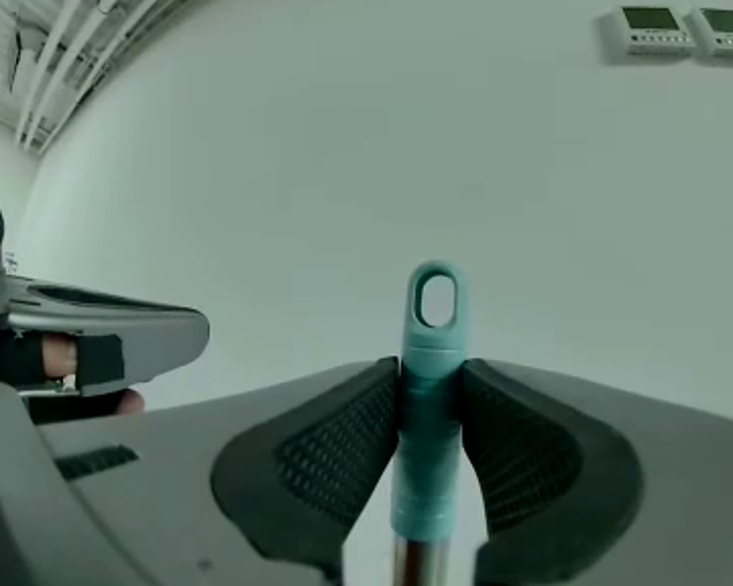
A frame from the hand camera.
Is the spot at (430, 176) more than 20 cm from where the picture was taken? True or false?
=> True
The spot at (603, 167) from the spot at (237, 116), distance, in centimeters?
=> 58.7 cm
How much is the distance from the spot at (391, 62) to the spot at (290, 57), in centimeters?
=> 24.5 cm
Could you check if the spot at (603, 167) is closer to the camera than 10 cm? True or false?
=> False
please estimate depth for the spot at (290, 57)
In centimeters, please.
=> 46.3 cm
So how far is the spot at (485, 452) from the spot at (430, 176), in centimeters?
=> 26.4 cm
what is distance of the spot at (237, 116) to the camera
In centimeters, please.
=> 49.8 cm
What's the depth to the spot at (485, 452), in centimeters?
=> 10.0 cm
